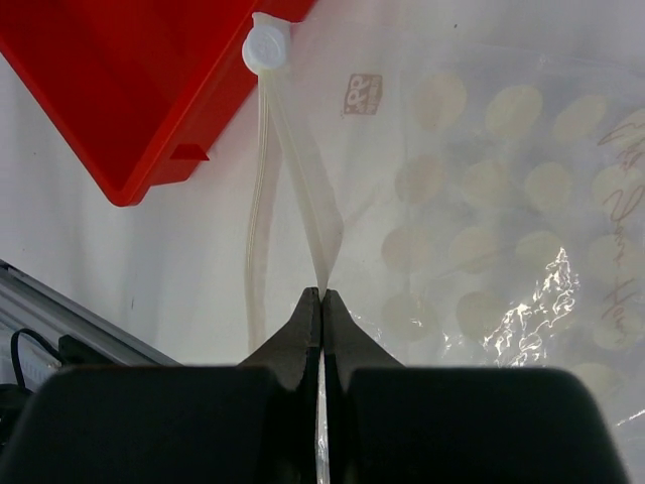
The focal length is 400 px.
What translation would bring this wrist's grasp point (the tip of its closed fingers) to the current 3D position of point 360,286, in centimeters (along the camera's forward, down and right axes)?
(16.6, 1.3, 2.9)

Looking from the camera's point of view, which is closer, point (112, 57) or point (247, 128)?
point (247, 128)

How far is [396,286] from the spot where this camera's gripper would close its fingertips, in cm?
16.2

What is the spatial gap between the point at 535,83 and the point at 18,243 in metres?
0.64

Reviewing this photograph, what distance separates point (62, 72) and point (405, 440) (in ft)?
1.48

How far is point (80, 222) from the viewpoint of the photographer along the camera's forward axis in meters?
0.47

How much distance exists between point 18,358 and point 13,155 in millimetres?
308

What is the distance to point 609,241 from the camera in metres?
0.24

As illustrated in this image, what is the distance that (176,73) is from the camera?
1.184 ft

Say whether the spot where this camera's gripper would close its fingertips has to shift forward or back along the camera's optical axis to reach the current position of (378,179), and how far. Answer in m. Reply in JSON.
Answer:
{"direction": "forward", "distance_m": 0.148}

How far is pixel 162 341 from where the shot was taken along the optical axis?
44.4 centimetres

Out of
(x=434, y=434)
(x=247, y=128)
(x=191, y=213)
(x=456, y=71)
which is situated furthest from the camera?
(x=191, y=213)

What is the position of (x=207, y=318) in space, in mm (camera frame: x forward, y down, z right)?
(406, 74, -123)

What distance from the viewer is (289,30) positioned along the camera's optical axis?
0.985ft

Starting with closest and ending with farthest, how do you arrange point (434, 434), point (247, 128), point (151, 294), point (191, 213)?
point (434, 434) → point (247, 128) → point (191, 213) → point (151, 294)

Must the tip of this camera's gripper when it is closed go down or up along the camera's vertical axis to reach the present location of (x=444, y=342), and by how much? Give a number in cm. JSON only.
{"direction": "down", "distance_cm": 5.2}

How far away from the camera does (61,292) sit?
0.51 m

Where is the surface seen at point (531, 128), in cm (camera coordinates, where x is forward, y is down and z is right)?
(24.8, -7.5, 13.0)

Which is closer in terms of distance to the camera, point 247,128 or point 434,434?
point 434,434

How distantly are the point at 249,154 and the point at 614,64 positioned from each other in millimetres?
264

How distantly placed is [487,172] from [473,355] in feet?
0.43

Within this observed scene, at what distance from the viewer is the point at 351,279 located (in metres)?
0.32

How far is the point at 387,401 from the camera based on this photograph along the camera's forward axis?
3.3 cm

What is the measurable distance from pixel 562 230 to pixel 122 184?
329mm

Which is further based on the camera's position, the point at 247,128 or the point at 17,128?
the point at 17,128

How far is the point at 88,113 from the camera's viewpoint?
1.144 feet

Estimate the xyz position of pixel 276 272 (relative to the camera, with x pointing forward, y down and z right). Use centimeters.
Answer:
(35.5, 2.4, -4.5)
